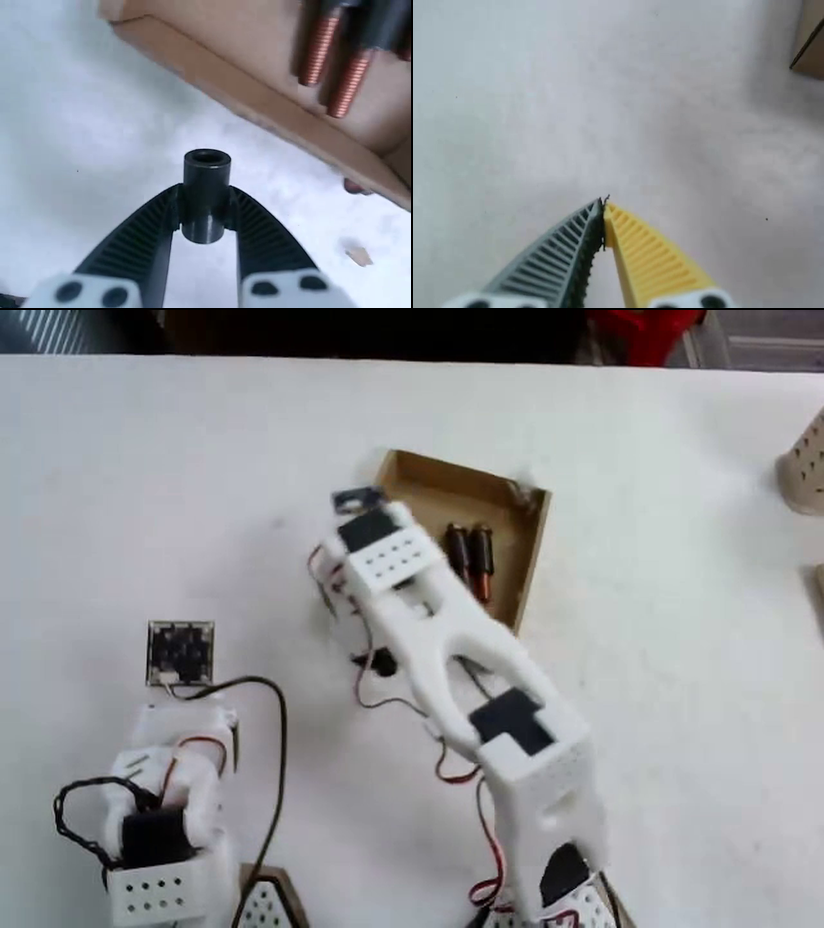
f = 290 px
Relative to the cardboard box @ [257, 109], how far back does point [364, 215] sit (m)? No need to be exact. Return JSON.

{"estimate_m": 0.09}

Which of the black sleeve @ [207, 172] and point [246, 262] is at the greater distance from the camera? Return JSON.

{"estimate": "black sleeve @ [207, 172]"}

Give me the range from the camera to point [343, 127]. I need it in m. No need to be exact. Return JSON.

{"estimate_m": 0.15}

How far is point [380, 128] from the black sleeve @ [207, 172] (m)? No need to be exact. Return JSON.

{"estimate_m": 0.10}

